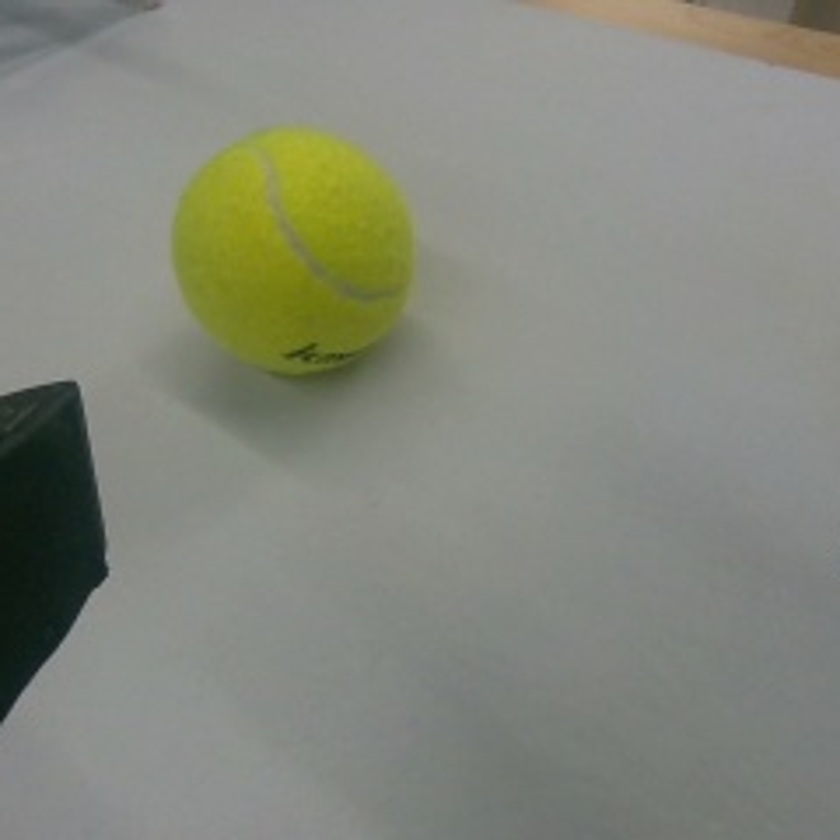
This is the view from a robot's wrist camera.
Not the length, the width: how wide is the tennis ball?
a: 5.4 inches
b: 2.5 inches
b
